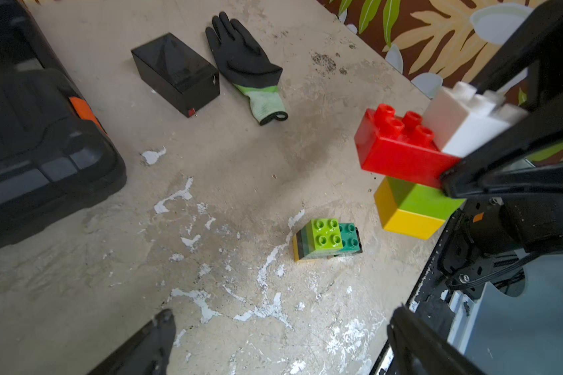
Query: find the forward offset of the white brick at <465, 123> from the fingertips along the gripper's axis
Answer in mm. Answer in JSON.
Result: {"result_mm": 38}
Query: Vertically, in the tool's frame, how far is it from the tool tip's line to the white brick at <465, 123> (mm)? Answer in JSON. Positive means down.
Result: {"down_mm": -70}
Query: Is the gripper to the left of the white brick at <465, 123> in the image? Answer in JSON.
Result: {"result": true}
